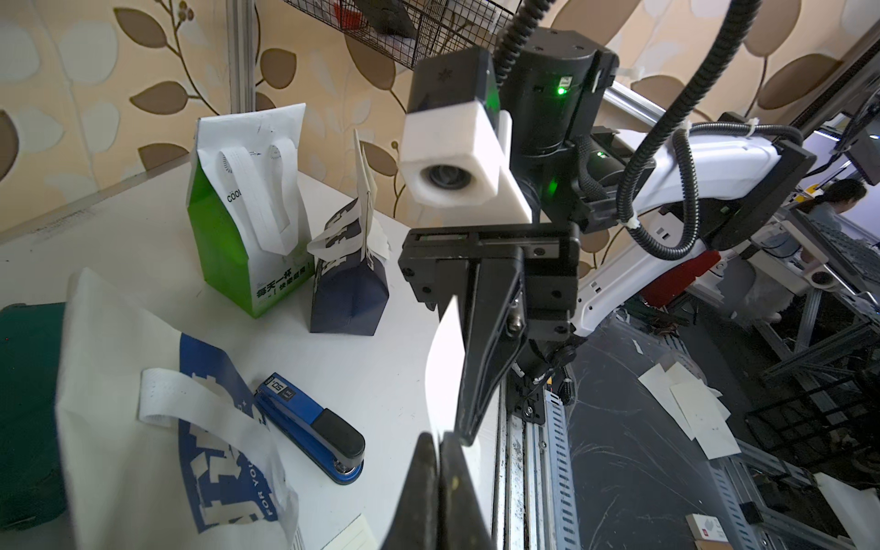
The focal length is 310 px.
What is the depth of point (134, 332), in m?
0.191
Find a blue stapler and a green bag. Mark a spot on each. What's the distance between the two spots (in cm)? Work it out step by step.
Blue stapler: at (322, 434), depth ≈ 34.2 cm
Green bag: at (245, 209), depth ≈ 34.4 cm
Offset in the image plane ≈ 25.1 cm
Depth offset = 34.4 - 34.2 = 0.2 cm
Distance = √(offset in the image plane² + depth offset²) = √(25.1² + 0.2²) = 25.1 cm
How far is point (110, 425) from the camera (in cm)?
15.7
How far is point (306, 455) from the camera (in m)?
0.365
